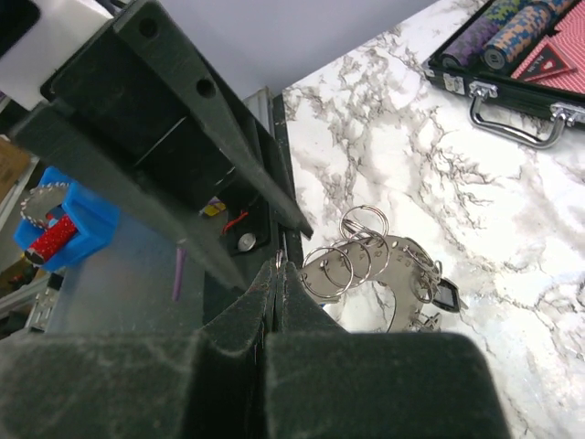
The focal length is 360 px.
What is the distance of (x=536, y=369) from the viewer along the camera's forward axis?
10.71 inches

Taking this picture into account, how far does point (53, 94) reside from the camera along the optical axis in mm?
156

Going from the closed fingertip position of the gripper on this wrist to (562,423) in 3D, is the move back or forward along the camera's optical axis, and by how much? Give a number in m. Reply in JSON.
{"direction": "forward", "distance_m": 0.100}

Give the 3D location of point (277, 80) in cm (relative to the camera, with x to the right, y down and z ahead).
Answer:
(-3.5, -28.2, 72.0)

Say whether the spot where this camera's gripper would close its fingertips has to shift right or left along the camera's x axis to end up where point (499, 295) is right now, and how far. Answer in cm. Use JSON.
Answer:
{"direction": "right", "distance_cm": 18.6}

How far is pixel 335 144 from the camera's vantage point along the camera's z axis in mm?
532

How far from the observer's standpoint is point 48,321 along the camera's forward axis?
67.0 centimetres

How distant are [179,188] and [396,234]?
0.865 ft

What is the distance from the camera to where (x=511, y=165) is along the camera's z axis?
1.222 feet

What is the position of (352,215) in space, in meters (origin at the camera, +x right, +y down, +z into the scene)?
(0.071, -0.008, 0.444)

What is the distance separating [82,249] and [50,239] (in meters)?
0.059

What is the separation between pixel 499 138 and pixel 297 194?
0.260 metres

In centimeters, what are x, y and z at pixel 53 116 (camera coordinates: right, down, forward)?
(-10.2, -4.4, 14.9)

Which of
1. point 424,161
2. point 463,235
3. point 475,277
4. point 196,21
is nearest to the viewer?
point 475,277

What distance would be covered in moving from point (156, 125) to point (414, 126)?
0.377 m

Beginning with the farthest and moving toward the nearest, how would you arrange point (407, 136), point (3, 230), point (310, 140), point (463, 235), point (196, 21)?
point (3, 230) > point (196, 21) > point (310, 140) > point (407, 136) > point (463, 235)

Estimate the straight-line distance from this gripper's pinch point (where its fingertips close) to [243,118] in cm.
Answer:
9.3

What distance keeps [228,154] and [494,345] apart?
0.270 metres

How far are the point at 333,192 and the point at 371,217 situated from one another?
76 mm

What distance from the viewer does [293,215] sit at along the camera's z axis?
163 millimetres

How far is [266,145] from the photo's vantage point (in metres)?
0.213

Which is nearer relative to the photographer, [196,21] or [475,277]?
[475,277]

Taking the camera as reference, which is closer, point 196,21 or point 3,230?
point 196,21

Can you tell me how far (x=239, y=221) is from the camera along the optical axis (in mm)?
538

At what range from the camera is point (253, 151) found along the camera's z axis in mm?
192

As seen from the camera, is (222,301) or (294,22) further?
(294,22)

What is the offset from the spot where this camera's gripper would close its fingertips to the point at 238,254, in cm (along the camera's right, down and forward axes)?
(-7.4, 2.7, 36.0)
